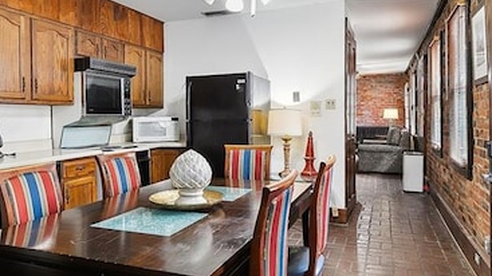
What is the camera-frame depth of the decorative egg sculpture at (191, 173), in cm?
220.9
